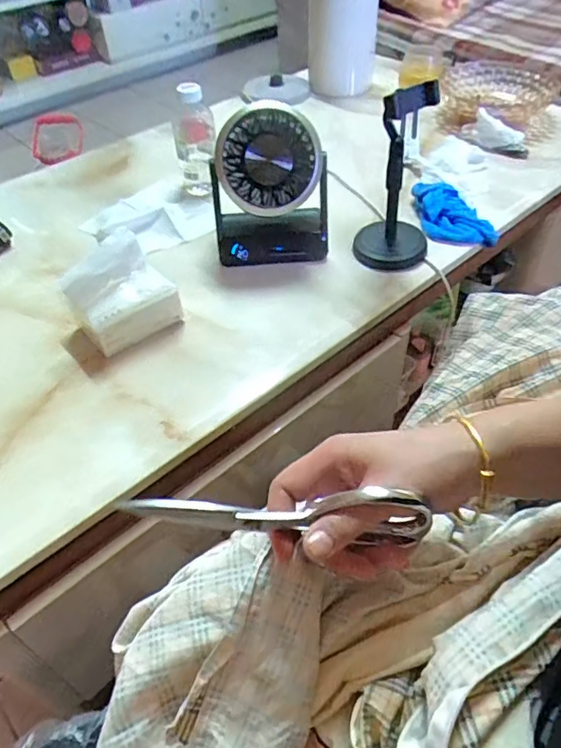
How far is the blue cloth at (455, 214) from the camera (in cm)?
87.6
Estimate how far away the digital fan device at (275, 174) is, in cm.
77.6
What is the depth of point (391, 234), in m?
0.700
